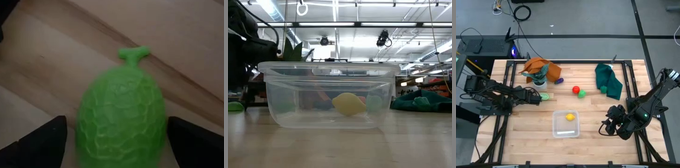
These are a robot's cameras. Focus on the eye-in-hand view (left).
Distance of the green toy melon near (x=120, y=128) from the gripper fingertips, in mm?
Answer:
21
